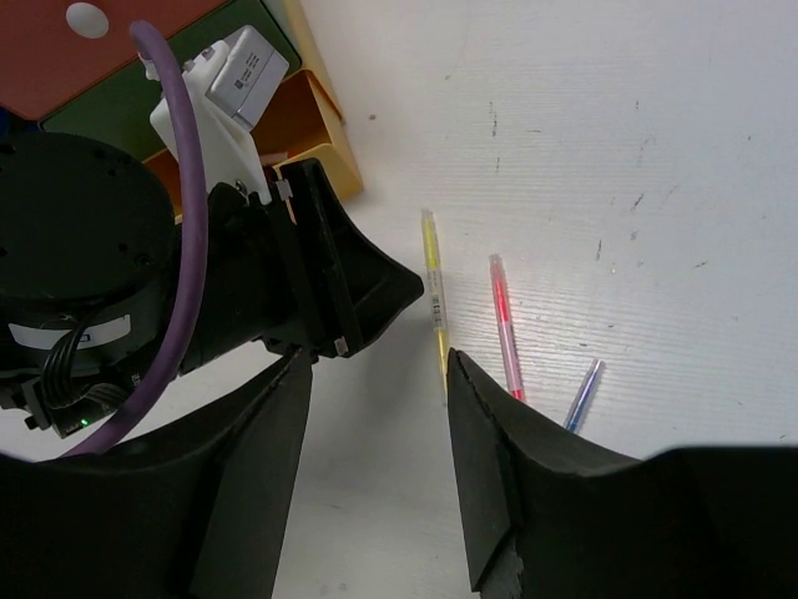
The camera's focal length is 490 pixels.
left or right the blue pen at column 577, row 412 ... Right.
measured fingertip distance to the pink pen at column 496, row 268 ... 0.229 m.
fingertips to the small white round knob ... 0.301 m.
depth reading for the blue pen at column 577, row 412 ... 0.315 m.
